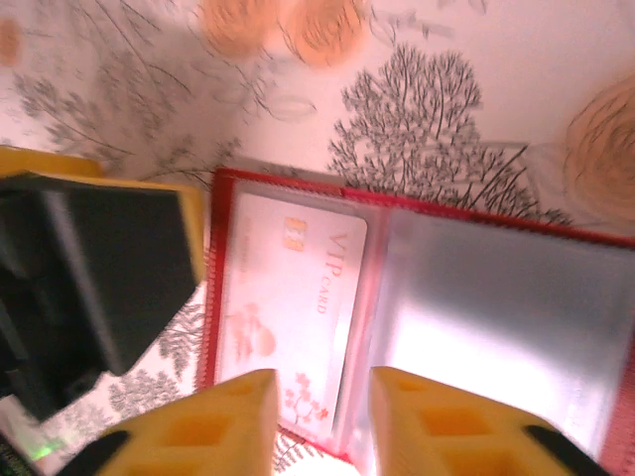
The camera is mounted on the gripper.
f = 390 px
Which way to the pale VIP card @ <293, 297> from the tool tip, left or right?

For the pale VIP card @ <293, 297>, it's left.

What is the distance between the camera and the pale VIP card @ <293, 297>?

About 14.9 cm from the camera.

